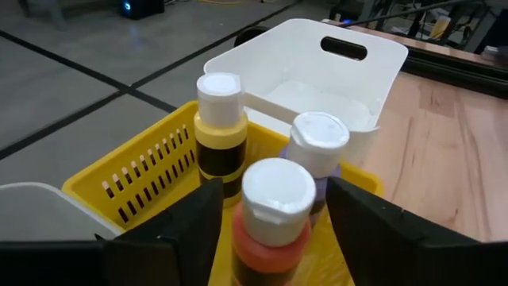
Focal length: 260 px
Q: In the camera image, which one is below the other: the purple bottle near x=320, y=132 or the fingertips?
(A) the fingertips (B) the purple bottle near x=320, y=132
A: (A)
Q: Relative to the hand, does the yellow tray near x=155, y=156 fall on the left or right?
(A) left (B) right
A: (A)
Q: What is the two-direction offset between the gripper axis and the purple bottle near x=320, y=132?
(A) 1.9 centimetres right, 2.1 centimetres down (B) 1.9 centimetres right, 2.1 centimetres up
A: (B)
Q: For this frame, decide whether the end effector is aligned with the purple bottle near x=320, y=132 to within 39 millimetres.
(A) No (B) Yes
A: (B)
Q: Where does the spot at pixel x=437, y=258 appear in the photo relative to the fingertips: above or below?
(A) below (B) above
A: (A)
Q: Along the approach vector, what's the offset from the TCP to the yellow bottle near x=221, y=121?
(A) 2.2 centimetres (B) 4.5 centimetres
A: (B)
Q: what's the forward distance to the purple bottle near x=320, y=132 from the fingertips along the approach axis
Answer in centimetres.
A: 1.5 centimetres
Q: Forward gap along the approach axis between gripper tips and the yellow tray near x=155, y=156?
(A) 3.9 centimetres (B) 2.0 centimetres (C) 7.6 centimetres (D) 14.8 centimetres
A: (C)
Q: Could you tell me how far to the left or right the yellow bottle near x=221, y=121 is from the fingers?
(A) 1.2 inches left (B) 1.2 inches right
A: (A)
